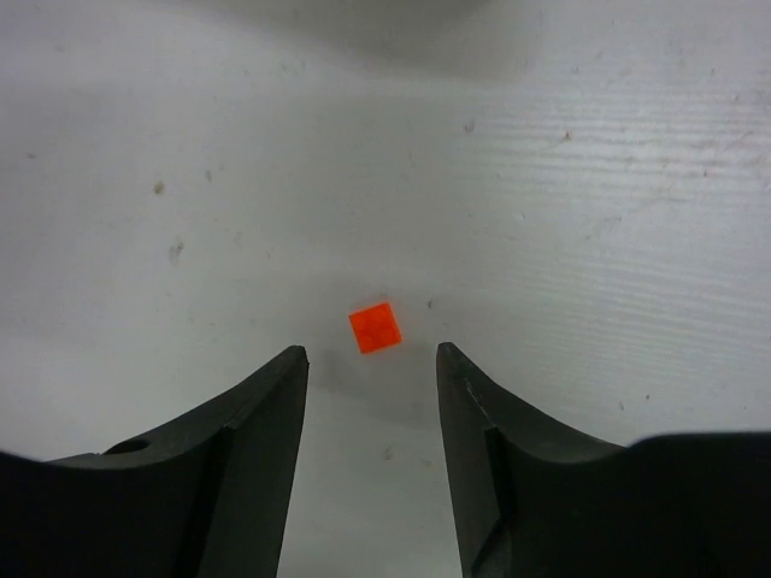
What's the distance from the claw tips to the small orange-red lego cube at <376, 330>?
1.2 inches

